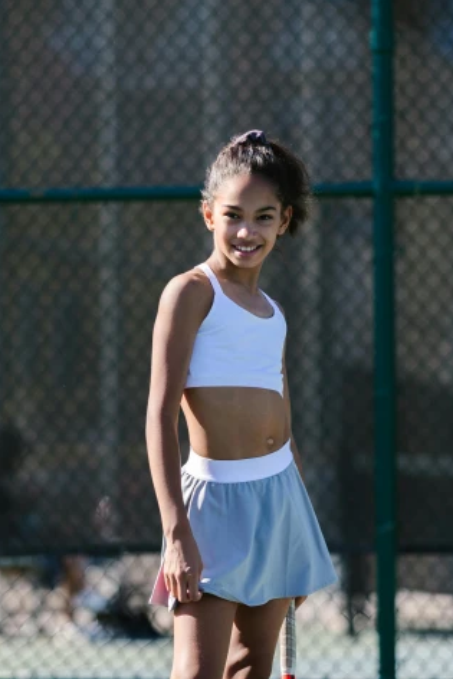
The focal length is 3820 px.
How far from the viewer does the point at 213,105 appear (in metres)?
13.0

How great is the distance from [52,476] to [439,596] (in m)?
2.61

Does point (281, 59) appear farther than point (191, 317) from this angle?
Yes

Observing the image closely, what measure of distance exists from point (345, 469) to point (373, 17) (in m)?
1.66

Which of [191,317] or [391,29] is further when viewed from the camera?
[391,29]

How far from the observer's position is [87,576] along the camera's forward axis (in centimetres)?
1865

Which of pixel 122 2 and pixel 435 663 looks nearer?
pixel 122 2

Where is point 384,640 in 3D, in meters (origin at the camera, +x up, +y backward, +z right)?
(-0.97, -12.29, 0.51)

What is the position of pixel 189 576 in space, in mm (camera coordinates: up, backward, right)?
(-524, -8460, -83)

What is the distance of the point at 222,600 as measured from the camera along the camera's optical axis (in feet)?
28.5

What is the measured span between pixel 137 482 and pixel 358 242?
5.66 ft

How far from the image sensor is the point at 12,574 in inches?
604

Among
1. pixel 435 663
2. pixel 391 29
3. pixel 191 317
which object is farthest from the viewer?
pixel 435 663

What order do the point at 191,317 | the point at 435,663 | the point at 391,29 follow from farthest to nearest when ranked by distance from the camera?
1. the point at 435,663
2. the point at 391,29
3. the point at 191,317

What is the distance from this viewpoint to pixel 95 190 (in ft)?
40.7

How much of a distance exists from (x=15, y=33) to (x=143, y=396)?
148cm

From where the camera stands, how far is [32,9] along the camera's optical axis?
42.3 feet

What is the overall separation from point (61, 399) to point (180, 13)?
6.15 feet

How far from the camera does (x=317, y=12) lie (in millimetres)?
12596

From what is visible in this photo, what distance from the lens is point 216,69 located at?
42.3 feet

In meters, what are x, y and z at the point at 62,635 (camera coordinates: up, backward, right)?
(-1.47, -18.93, -0.81)

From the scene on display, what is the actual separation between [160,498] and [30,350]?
5408 mm

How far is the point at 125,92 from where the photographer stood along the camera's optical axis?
12991 mm
